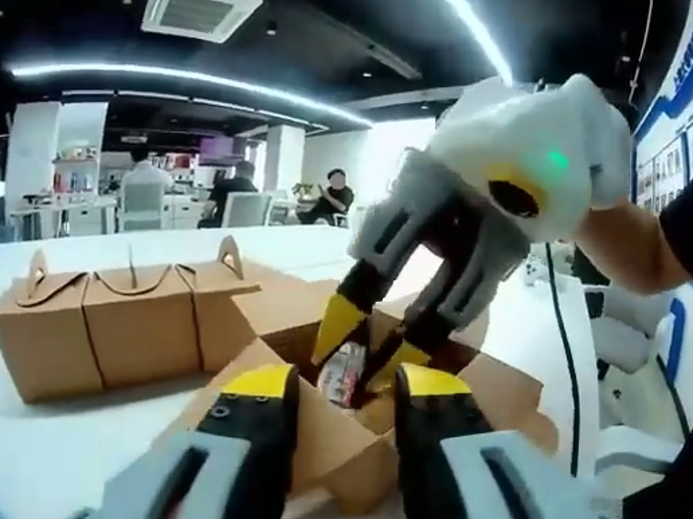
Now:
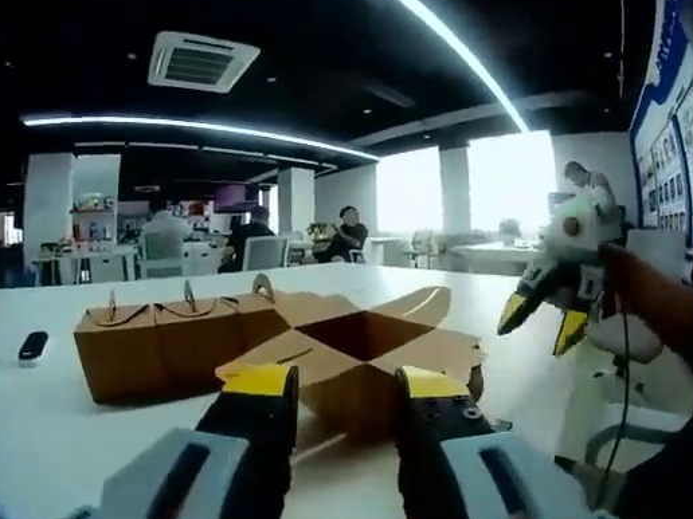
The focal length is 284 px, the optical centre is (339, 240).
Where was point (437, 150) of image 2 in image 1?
[432, 122]
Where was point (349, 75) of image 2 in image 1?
[353, 36]
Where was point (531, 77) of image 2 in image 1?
[541, 64]
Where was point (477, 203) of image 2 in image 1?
hidden
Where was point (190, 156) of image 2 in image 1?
[179, 107]
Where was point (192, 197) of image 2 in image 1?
[179, 149]
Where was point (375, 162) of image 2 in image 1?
[368, 128]
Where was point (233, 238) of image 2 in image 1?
[215, 192]
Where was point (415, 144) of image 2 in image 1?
[411, 113]
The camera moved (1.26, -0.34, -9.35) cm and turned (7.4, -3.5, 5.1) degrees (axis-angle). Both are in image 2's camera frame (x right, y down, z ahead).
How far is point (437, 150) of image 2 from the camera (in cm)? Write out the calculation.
Match in image 1: (432, 122)
Lens distortion: too large to triangulate
Depth by eye: about 451.9 cm
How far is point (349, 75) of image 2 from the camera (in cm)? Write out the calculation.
Match in image 1: (353, 36)
Lens distortion: too large to triangulate
Depth by eye: about 277.1 cm
